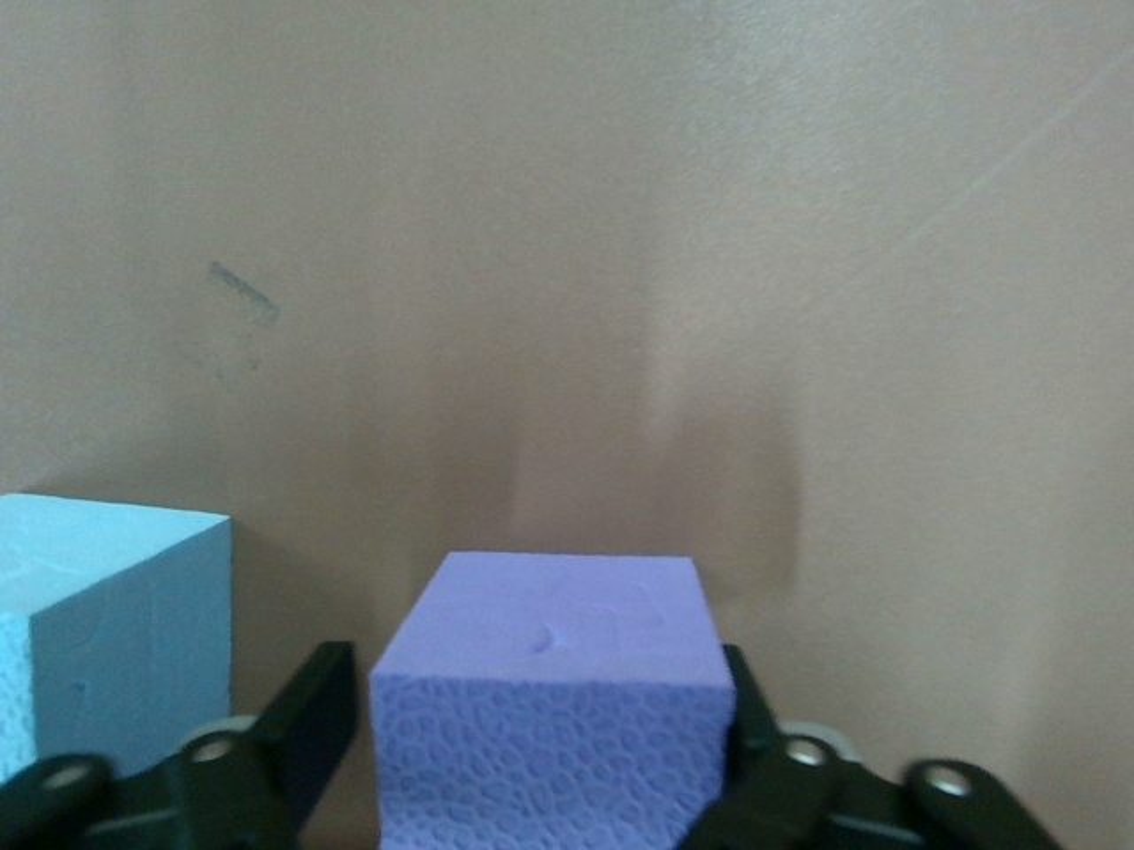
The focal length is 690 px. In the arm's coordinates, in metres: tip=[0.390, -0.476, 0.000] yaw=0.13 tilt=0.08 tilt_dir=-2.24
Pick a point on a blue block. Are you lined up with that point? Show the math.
Blue block: at (105, 622)
Where the gripper would land: (529, 692)
Gap right in the image ≈ -0.078 m
Gap up in the image ≈ 0.030 m
Image right, in the arm's axes = (cos(yaw), sin(yaw)) = (cos(0.13), sin(0.13)) = (0.992, 0.130)
Image up, in the arm's axes = (-sin(yaw), cos(yaw)) = (-0.130, 0.992)
Move = gap right × image right + gap up × image up = -0.078 × (0.992, 0.130) + 0.030 × (-0.130, 0.992) = (-0.081, 0.020) m
Target = tip + move = (0.390, -0.476) + (-0.081, 0.020) = (0.309, -0.456) m
Distance to move = √((-0.081)² + 0.020²) = 0.083 m
Lined up (within 0.02 m)? 0.083 ≥ 0.02, so no
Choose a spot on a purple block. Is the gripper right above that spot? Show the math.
Purple block: at (553, 689)
Where the gripper would land: (529, 692)
Gap right in the image ≈ 0.011 m
Gap up in the image ≈ 0.027 m
Image right, in the arm's axes = (cos(yaw), sin(yaw)) = (cos(0.13), sin(0.13)) = (0.992, 0.130)
Image up, in the arm's axes = (-sin(yaw), cos(yaw)) = (-0.130, 0.992)
Move = gap right × image right + gap up × image up = 0.011 × (0.992, 0.130) + 0.027 × (-0.130, 0.992) = (0.007, 0.028) m
Target = tip + move = (0.390, -0.476) + (0.007, 0.028) = (0.397, -0.448) m
Distance to move = √(0.007² + 0.028²) = 0.029 m
Lined up (within 0.02 m)? 0.029 ≥ 0.02, so no
